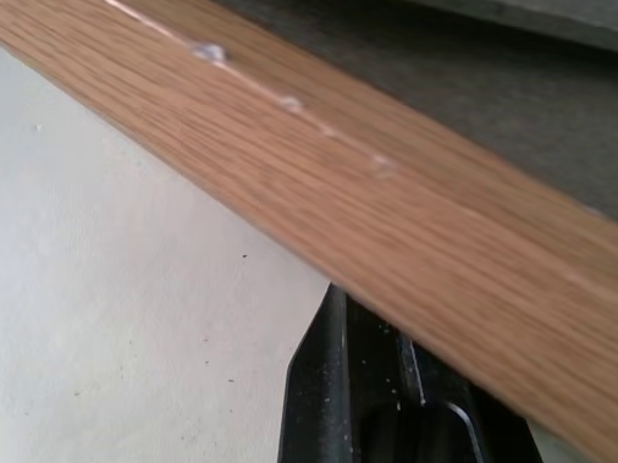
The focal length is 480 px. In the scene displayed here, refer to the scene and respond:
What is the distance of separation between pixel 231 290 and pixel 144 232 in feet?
0.094

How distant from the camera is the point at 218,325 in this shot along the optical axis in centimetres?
11.4

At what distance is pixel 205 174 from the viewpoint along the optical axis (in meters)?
0.070

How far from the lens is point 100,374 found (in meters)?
0.112

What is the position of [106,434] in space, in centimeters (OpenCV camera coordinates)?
(-4.4, 4.4, 10.5)

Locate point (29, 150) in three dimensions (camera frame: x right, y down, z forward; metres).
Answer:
(-0.079, -0.023, 0.140)

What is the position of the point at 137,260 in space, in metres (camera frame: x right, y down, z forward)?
(-0.043, 0.007, 0.123)

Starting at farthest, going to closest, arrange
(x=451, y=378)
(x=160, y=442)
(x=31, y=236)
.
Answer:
(x=31, y=236) > (x=160, y=442) > (x=451, y=378)

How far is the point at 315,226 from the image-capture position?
61 millimetres

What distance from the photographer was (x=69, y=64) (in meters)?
0.079

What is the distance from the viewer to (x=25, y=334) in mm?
116

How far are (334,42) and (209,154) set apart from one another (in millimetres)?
22

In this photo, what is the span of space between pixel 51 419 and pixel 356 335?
0.081 m

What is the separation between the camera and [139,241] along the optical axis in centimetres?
12.5

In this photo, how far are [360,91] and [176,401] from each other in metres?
0.080

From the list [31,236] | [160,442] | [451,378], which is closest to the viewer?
[451,378]

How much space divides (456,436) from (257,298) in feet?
0.217

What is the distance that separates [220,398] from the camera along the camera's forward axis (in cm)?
10.6

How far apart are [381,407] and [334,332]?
1.3 cm

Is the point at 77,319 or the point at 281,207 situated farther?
the point at 77,319

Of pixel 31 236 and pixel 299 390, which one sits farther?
pixel 31 236

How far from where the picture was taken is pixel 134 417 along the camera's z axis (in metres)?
0.106

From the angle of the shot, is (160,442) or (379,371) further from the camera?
(160,442)
